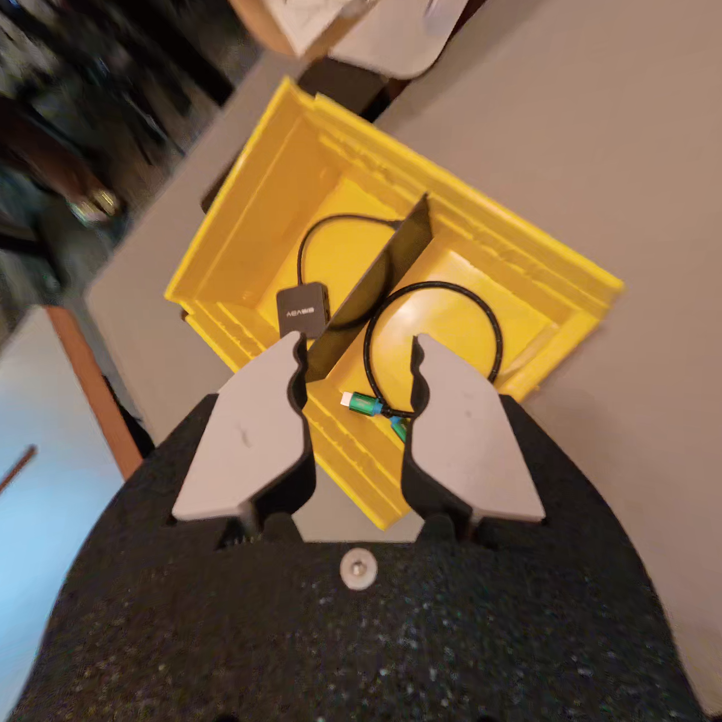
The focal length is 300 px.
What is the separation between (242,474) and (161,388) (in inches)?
17.62

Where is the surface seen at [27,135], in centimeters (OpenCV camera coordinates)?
(-138.6, -93.7, 125.9)

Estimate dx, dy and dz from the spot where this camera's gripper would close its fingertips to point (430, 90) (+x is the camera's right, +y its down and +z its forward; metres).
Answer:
(0.069, -0.255, 0.154)

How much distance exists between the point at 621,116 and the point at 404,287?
0.216 meters

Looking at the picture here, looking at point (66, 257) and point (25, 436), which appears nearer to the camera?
point (25, 436)

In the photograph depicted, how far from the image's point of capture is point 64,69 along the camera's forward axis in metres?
1.606

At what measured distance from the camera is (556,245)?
174 mm

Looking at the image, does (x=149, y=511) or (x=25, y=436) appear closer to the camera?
(x=149, y=511)

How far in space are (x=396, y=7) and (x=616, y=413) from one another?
0.437 metres

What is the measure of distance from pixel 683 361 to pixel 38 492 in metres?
0.806

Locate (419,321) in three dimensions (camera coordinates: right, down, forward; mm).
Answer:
(58, -39, 300)

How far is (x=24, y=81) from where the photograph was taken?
58.96 inches

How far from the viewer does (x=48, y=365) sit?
1.477 feet

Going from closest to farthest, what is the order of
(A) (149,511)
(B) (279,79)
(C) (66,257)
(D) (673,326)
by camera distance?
(A) (149,511) < (D) (673,326) < (B) (279,79) < (C) (66,257)

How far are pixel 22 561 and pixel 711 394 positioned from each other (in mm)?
900

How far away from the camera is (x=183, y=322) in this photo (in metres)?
0.418

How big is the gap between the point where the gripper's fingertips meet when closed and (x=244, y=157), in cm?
21.6

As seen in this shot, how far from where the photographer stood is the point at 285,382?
0.315ft

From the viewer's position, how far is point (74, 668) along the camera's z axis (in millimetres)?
42

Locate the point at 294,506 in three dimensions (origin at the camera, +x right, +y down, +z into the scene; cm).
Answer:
(-1.6, 3.6, 7.4)

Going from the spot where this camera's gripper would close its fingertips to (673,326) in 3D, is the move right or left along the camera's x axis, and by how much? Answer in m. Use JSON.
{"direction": "right", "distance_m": 0.242}

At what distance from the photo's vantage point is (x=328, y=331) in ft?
0.849

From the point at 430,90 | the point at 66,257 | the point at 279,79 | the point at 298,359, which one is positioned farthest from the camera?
the point at 66,257

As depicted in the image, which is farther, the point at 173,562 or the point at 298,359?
the point at 298,359

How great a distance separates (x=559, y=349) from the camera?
0.218m

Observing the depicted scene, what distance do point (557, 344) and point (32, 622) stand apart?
833 mm

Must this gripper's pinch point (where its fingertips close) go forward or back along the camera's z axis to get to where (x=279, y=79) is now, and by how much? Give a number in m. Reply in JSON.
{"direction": "forward", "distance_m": 0.216}
